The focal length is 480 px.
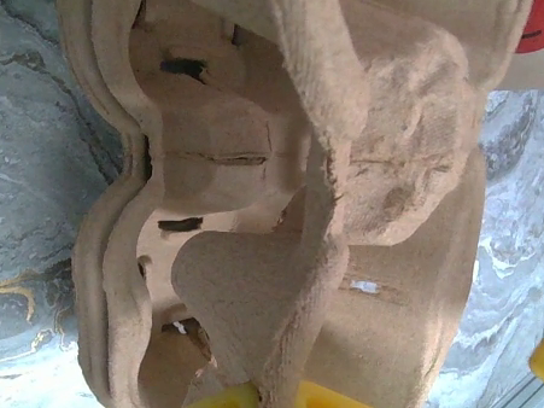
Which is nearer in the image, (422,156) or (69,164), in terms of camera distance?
(422,156)

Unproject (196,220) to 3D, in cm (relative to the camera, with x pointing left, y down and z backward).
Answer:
(3.4, 0.7, -20.9)

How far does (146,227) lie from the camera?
0.636 ft

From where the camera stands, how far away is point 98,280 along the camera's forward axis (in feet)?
0.485

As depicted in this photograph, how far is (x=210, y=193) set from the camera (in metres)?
0.164

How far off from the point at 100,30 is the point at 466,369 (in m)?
0.485

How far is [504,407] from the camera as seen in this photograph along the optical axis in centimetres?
58.4

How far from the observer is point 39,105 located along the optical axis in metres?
0.178

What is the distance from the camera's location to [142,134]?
14.9 centimetres

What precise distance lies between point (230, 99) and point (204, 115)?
14 mm

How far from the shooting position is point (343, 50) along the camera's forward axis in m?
0.070

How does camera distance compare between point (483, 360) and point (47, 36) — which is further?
point (483, 360)

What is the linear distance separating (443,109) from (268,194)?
0.104 metres

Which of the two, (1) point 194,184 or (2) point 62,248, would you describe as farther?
(2) point 62,248

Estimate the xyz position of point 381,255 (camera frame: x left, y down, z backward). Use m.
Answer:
(-0.032, 0.015, -0.140)

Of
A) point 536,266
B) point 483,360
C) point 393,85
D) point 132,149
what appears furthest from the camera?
point 536,266

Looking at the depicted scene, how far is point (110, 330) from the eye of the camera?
146mm

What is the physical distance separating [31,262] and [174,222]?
2.30 inches

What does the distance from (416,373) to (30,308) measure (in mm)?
149

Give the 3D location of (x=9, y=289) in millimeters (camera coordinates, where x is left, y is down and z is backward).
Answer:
(103, 33, -180)

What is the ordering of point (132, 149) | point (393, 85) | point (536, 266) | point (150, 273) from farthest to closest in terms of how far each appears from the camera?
point (536, 266), point (150, 273), point (132, 149), point (393, 85)

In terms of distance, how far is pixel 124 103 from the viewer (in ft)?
0.457

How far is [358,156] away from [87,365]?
0.123 m
